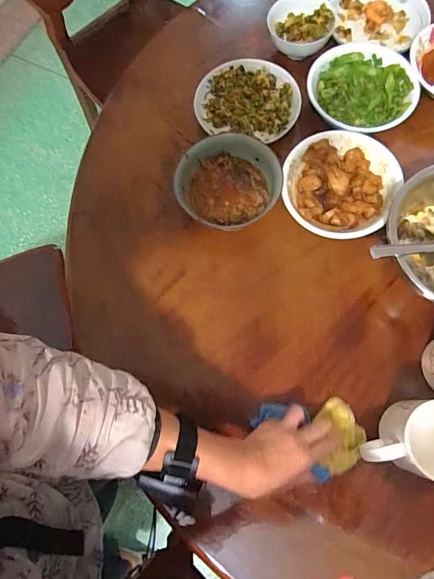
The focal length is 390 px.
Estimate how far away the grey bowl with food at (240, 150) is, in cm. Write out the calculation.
Endpoints: (173, 182), (282, 182)
True span: about 17.1 cm
Span in pixels = 282 - 173 = 109 px
Depth = focal length * true span / span in pixels = 390 * 17.1 / 109 = 61.2 cm
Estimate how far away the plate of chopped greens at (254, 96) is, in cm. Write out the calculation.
Endpoints: (193, 101), (301, 101)
True span: about 18.6 cm
Span in pixels = 301 - 193 = 108 px
Depth = focal length * true span / span in pixels = 390 * 18.6 / 108 = 67.2 cm
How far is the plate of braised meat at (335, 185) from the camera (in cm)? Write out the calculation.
Endpoints: (283, 182), (404, 182)
True span: about 18.6 cm
Span in pixels = 404 - 283 = 121 px
Depth = focal length * true span / span in pixels = 390 * 18.6 / 121 = 60.0 cm
